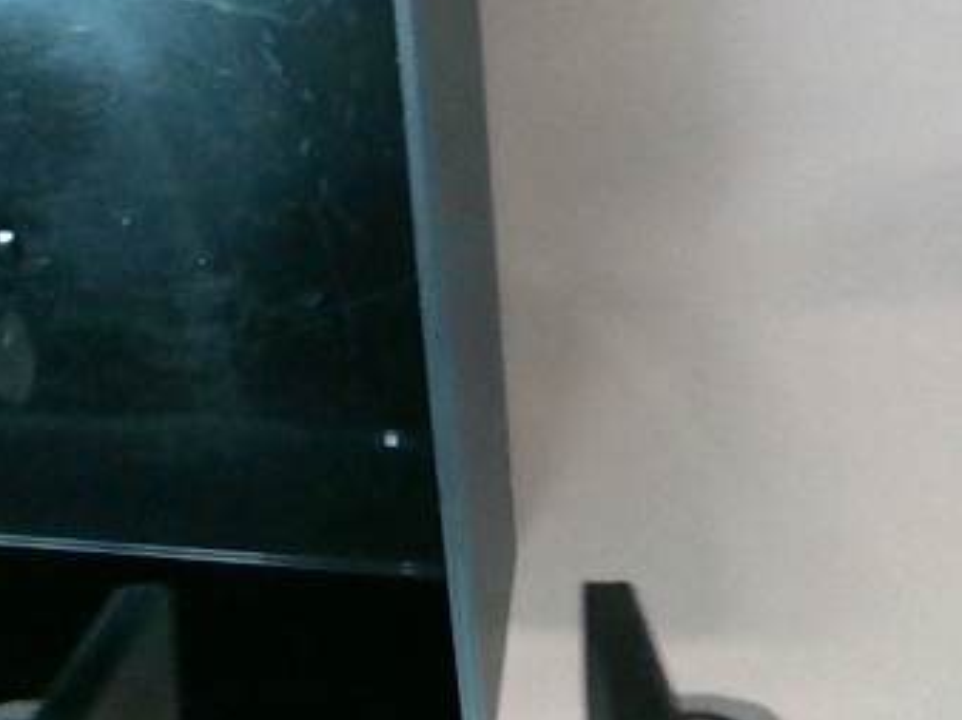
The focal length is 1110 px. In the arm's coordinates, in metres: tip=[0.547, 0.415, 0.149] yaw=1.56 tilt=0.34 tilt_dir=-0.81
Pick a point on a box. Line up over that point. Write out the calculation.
Box: at (15, 197)
Where the gripper would land: (434, 495)
Error right in the image ≈ -0.147 m
Error up in the image ≈ 0.014 m
Image right, in the arm's axes = (cos(yaw), sin(yaw)) = (cos(1.56), sin(1.56)) = (0.011, 1.000)
Image up, in the arm's axes = (-sin(yaw), cos(yaw)) = (-1.000, 0.011)
Move = error right * image right + error up * image up = -0.147 * (0.011, 1.000) + 0.014 * (-1.000, 0.011) = (-0.016, -0.147) m
New position = tip + move = (0.547, 0.415) + (-0.016, -0.147) = (0.531, 0.268) m
Length of the move = sqrt((-0.016)^2 + (-0.147)^2) = 0.148 m
Lined up to begin with (within 0.02 m)? 0.148 >= 0.02, so no
